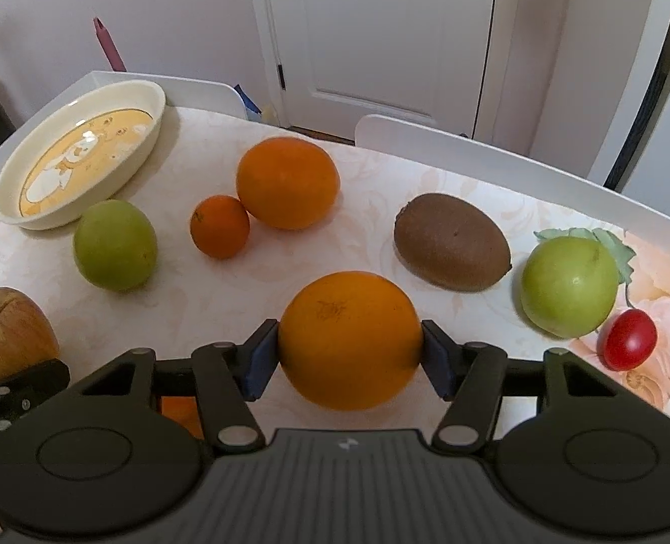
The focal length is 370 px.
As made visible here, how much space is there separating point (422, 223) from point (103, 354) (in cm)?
19.6

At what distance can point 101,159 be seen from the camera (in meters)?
0.287

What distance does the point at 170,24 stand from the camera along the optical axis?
0.835 meters

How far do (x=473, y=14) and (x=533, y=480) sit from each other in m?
1.099

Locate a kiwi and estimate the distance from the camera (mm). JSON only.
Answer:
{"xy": [451, 241], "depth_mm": 178}

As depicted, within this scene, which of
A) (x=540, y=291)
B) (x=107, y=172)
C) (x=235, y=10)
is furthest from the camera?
(x=235, y=10)

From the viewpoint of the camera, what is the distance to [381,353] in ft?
0.381

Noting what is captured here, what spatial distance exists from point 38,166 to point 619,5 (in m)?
0.587

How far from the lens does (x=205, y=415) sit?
2.60 inches

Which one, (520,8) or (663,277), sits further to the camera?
(520,8)

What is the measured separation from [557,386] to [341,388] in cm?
6.8

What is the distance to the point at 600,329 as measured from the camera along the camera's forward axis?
0.173m

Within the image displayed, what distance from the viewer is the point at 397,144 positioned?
0.238m

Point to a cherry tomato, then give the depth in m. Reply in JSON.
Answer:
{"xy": [629, 339], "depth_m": 0.147}

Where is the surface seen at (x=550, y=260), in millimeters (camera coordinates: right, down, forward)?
(101, -4, 156)

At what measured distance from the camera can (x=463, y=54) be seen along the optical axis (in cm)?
91.1

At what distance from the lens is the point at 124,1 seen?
26.16 inches

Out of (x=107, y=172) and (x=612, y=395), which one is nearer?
(x=612, y=395)

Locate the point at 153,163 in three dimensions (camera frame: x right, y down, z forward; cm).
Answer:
(-15.4, -8.8, 28.0)
